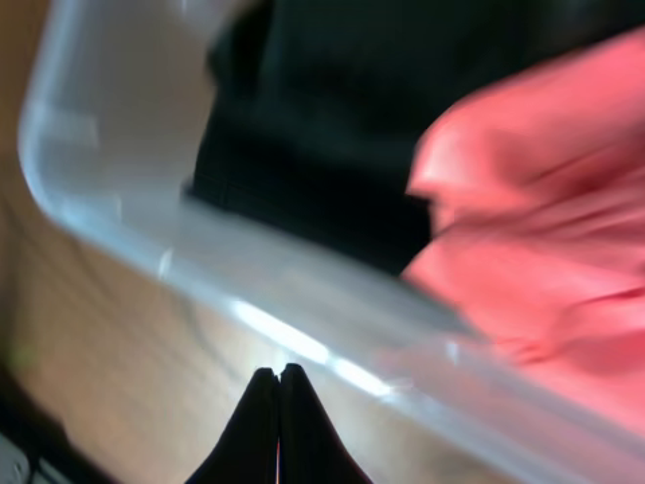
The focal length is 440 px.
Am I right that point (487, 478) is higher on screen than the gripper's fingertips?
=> Nope
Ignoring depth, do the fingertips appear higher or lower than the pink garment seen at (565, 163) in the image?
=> Lower
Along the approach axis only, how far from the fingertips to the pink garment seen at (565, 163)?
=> Approximately 6.8 centimeters
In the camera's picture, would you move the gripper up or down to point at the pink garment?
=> Up
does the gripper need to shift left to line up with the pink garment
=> Nope
